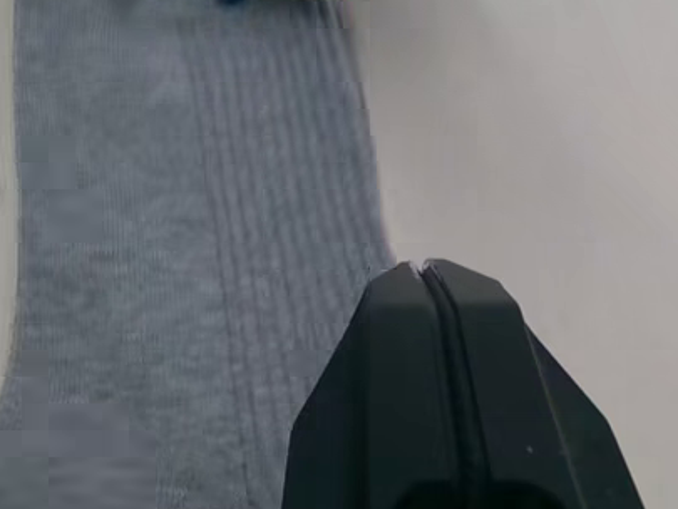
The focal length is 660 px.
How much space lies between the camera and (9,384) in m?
0.123

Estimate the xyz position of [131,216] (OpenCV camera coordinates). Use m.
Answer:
(-0.043, -0.008, 0.138)

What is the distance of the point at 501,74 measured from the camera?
17.2 cm

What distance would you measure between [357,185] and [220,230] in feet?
0.106

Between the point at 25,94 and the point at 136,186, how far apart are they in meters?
0.041

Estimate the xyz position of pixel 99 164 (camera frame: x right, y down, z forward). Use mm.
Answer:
(-52, -20, 144)

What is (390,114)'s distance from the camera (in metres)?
0.160

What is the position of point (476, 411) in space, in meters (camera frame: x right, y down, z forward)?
(0.013, 0.015, 0.063)

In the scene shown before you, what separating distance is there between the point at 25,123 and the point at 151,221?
42mm

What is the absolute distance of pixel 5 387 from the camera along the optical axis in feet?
0.403

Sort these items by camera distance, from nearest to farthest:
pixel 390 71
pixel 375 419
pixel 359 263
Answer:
pixel 375 419 → pixel 359 263 → pixel 390 71

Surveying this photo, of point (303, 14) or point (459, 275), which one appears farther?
point (303, 14)

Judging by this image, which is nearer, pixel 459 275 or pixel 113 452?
pixel 459 275

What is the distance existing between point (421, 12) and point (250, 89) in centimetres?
5.7

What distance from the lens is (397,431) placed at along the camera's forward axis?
0.200 ft

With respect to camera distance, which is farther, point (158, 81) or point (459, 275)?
point (158, 81)

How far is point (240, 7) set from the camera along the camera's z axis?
171mm

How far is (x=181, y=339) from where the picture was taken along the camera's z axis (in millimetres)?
125

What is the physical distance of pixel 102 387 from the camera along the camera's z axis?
12.1 centimetres

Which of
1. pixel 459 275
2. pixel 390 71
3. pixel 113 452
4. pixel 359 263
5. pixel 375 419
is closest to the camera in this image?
pixel 375 419

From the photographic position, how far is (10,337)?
128 millimetres

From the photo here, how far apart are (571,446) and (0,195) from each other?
128 mm
